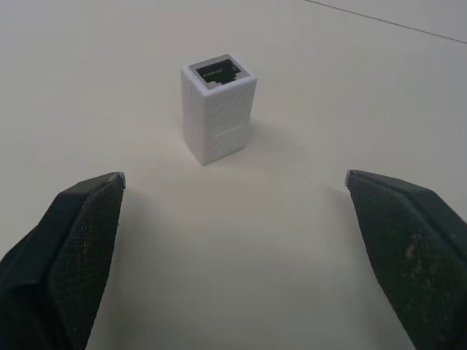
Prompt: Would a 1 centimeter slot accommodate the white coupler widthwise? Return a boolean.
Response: False

